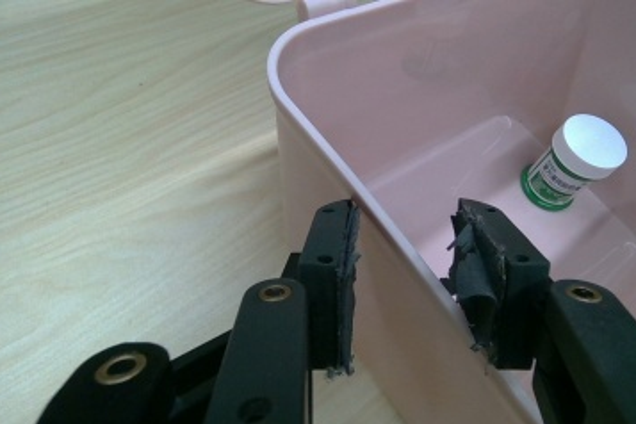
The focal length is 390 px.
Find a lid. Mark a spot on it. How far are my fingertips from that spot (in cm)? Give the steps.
Where the fingertips would meet: pixel (405, 239), depth: about 11.4 cm
Lid: pixel (588, 141), depth: about 22.4 cm
Forward = object depth - fingertip depth = 22.4 - 11.4 = 11.0 cm
Right of the fingertips: about 11.6 cm
Down from the fingertips: about -4.9 cm
Total distance = sqrt(forward^2 + right^2 + down^2) = sqrt(11.0^2 + 11.6^2 + (-4.9)^2) = 16.7 cm
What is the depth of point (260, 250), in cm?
21.7
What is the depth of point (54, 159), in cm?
22.1
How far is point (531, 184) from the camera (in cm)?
26.0
